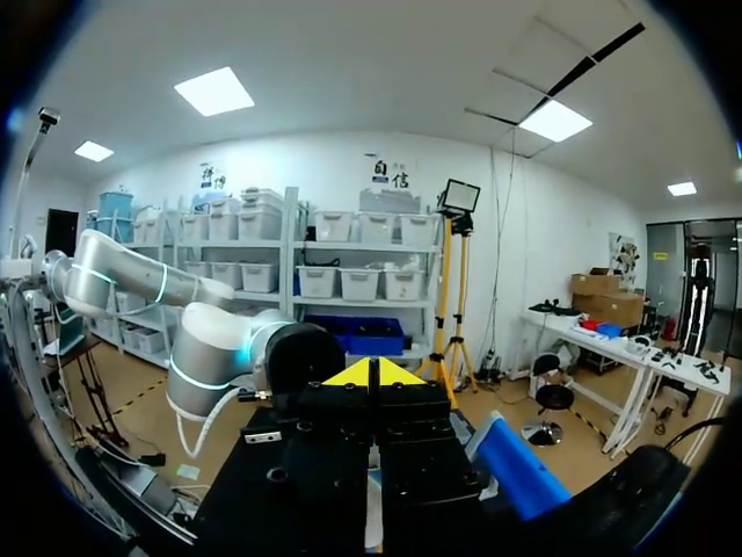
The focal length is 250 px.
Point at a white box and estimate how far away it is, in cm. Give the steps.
Location: (315, 279)
Endpoints: (300, 281), (334, 281)
Size in pixels = 334 - 300 = 34 px
Real size ≈ 25.2 cm
Depth = focal length · real size / size in pixels = 250 · 25.2 / 34 = 185.3 cm
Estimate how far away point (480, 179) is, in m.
2.375
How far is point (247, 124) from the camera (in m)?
1.973
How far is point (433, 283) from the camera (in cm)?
220.9
